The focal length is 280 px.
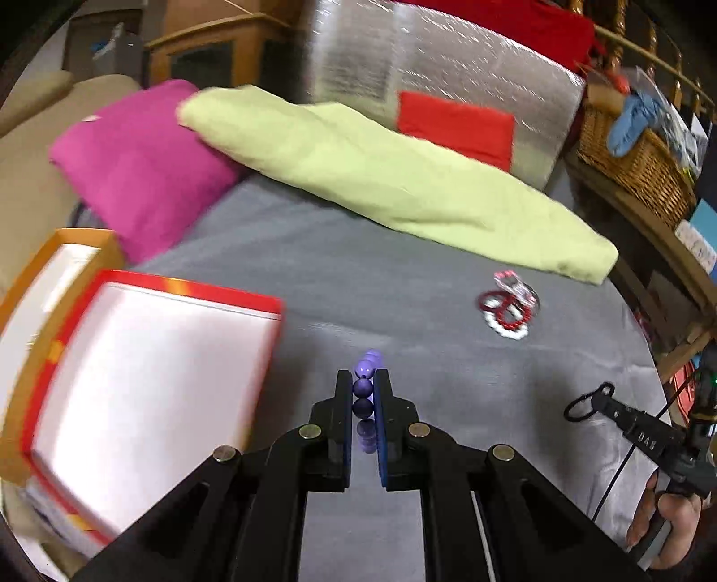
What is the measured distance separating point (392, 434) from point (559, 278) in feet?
1.76

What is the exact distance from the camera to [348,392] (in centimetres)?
11.0

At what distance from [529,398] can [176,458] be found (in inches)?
13.50

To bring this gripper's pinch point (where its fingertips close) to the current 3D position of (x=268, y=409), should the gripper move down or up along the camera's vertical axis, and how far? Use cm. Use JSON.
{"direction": "down", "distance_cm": 4.9}

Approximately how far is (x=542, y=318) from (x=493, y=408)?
19.3cm

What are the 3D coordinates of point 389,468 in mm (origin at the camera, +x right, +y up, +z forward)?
(9, -45, 67)

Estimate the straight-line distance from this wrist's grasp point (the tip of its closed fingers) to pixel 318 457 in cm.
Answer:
5.9

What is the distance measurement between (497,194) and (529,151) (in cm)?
58.7

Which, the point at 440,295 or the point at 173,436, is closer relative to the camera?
the point at 173,436

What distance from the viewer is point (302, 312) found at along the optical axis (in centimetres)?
28.1

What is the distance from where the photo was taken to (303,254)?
0.34 m

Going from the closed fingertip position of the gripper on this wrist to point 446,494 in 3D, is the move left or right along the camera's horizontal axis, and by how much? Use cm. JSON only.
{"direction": "right", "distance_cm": 2.1}

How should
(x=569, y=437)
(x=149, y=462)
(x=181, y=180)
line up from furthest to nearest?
(x=181, y=180)
(x=569, y=437)
(x=149, y=462)

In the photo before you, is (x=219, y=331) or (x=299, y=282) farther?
(x=299, y=282)

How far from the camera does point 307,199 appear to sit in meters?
0.43

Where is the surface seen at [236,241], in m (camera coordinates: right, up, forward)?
(-0.163, 0.089, 0.337)

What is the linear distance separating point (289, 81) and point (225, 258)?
82.9 centimetres

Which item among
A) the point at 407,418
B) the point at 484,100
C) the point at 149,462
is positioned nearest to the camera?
the point at 407,418

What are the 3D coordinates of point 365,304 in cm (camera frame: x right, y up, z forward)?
(0.9, 0.3, 30.4)

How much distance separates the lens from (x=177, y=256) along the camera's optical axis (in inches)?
11.59

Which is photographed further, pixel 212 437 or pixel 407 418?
pixel 212 437

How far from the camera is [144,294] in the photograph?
25.2 cm

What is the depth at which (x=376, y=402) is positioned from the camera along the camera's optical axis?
103mm

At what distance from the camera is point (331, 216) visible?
410 millimetres

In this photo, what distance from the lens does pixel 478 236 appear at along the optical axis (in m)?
0.42

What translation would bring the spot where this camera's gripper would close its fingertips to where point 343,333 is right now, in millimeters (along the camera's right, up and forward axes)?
(-14, 8, 142)

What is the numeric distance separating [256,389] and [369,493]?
0.12 m
